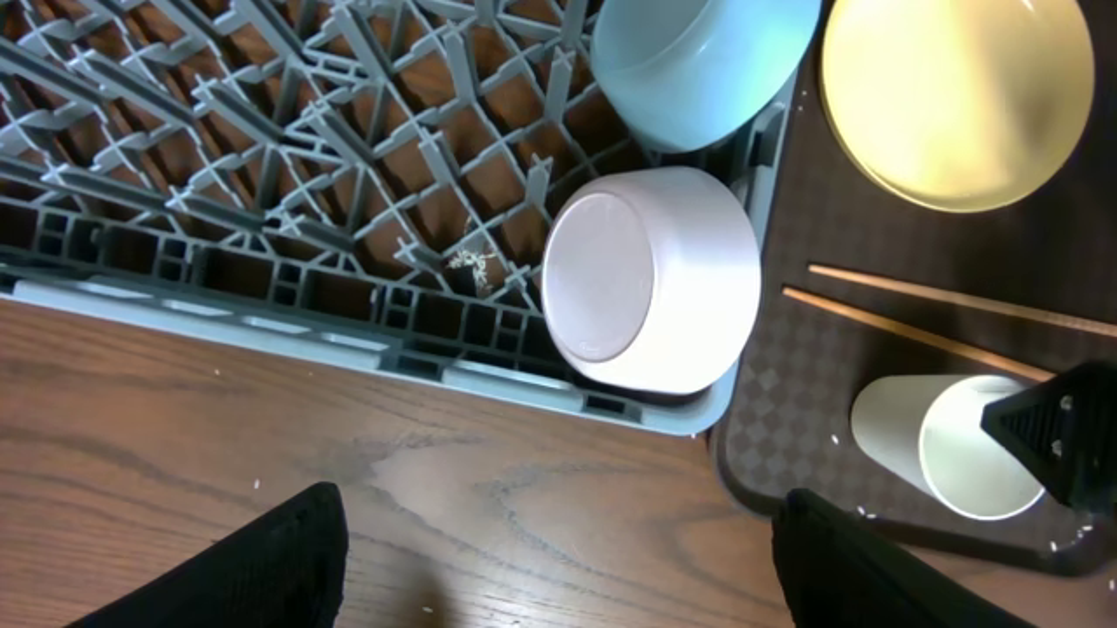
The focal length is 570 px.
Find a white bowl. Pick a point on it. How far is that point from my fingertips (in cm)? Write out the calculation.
Where the fingertips would meet: at (557, 515), depth ≈ 9.5 cm
White bowl: at (655, 278), depth ≈ 23.6 cm
Ahead = object depth - fingertip depth = 23.6 - 9.5 = 14.1 cm
Right of the fingertips ≈ 3.9 cm
Down from the fingertips ≈ -4.9 cm
Distance = √(ahead² + right² + down²) = √(14.1² + 3.9² + (-4.9)²) = 15.4 cm
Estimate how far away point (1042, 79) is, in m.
0.377
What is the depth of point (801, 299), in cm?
36.8
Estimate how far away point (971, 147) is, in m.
0.377
